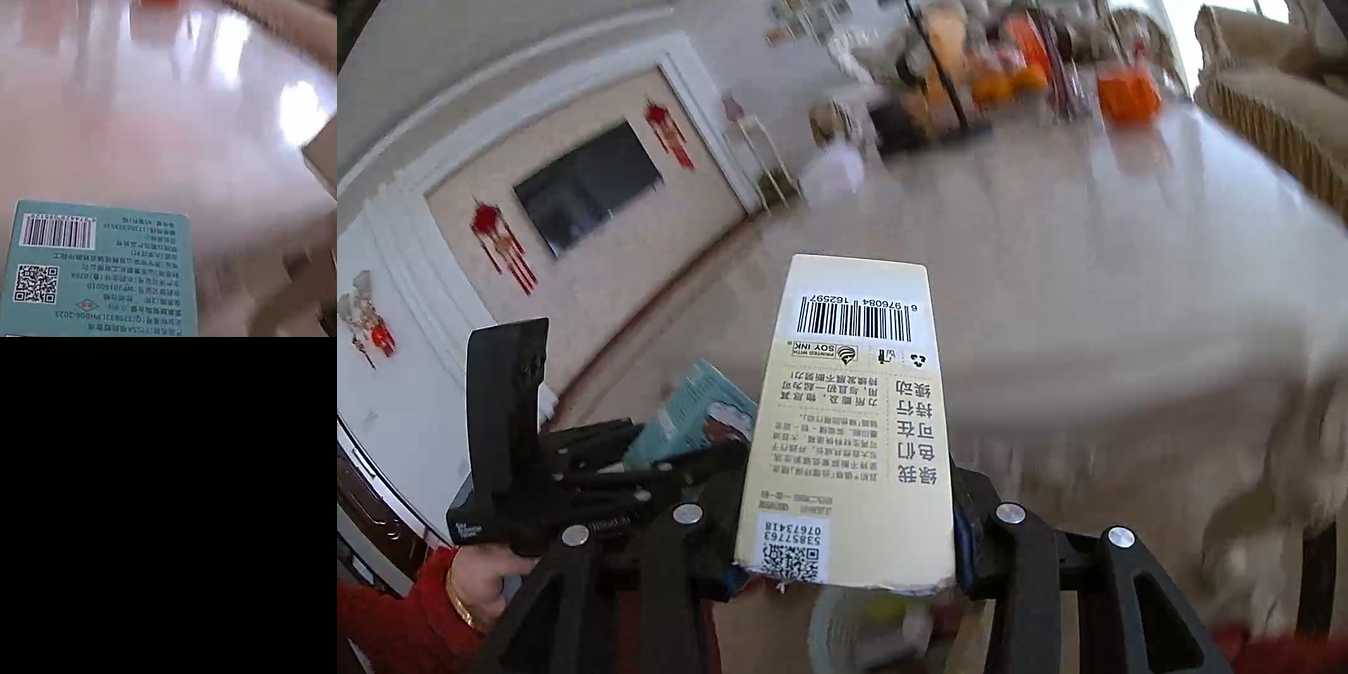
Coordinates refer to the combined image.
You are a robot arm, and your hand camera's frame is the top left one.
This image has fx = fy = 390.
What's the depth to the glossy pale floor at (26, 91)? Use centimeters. About 25.8 centimeters from the camera.
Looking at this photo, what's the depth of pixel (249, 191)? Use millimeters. It's 226 millimeters away.
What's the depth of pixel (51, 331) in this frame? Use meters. Roughly 0.080 meters.
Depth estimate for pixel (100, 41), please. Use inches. Roughly 14.7 inches.
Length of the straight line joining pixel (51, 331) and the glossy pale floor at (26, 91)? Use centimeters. Best guess: 21.3 centimeters.
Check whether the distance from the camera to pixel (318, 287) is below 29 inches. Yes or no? yes
